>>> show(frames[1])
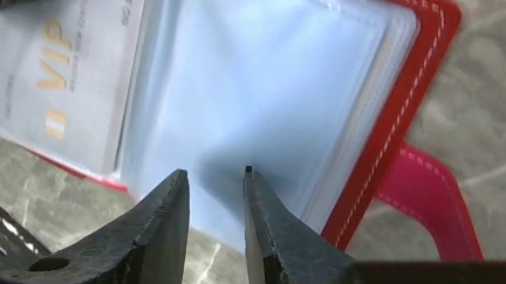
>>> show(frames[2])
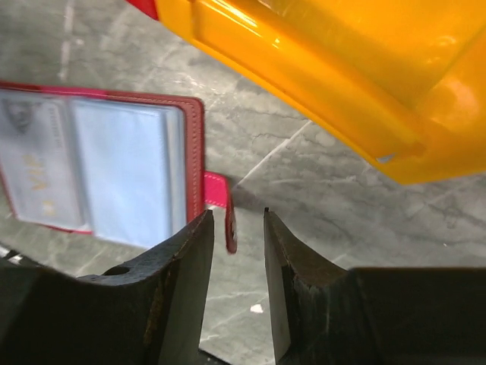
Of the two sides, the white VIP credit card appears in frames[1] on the left.
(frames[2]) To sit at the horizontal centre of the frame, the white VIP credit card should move right.
